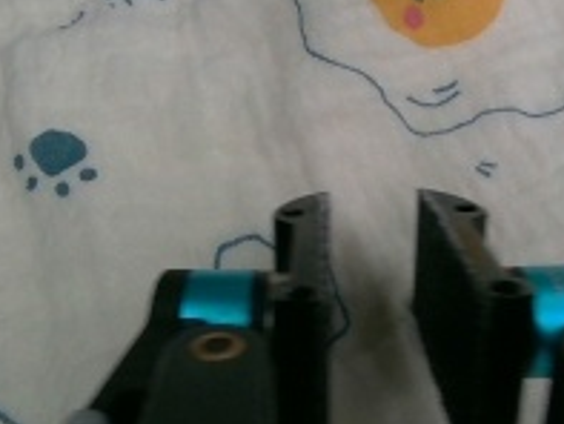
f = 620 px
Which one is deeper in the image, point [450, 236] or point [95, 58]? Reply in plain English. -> That would be point [95, 58].
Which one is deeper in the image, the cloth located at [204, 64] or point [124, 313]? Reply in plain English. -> That would be the cloth located at [204, 64].
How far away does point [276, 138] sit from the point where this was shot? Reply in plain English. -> It's roughly 5.0 inches from the lens.
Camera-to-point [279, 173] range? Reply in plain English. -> 4.9 inches from the camera.
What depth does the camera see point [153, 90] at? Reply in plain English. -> Approximately 5.4 inches.
